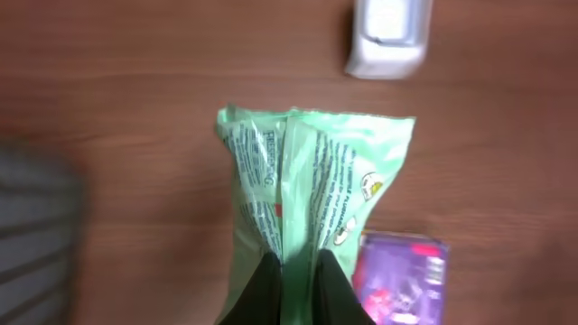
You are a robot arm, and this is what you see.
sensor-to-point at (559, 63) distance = 51.4 cm
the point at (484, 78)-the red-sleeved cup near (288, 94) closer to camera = not in the image
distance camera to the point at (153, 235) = 39.6 cm
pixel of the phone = no phone in this image
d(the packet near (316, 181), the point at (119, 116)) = 39.8 cm
